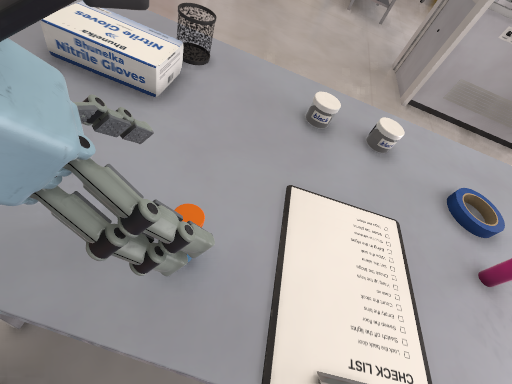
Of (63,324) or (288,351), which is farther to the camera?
(288,351)

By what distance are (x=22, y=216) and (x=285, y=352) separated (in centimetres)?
35.9

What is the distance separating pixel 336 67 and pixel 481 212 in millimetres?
2471

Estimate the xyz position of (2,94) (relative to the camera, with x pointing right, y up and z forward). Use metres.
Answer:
(-0.100, 0.038, 0.109)

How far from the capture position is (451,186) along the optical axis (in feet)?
2.14

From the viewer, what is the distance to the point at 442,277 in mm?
475

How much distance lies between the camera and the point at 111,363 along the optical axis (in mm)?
877

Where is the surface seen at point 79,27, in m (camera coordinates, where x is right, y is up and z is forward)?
(-0.314, 0.293, 0.491)

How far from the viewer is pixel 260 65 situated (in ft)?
2.40

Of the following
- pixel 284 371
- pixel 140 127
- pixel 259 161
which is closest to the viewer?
pixel 140 127

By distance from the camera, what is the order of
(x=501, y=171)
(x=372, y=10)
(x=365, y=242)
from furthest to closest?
(x=372, y=10), (x=501, y=171), (x=365, y=242)

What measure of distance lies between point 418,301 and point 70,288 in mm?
481

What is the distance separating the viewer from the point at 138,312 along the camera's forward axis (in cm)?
31.3

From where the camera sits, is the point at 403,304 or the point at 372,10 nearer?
the point at 403,304

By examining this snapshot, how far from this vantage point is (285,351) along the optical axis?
1.078 ft

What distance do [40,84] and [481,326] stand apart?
613mm

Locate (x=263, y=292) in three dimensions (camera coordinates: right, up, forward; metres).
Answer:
(0.010, -0.134, 0.368)

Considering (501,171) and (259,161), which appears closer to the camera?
(259,161)

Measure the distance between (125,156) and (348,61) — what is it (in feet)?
9.93

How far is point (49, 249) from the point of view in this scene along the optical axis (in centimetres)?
32.5

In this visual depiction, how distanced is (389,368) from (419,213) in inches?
12.55

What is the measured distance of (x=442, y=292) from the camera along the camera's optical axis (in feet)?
1.49

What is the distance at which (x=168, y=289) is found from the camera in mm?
336
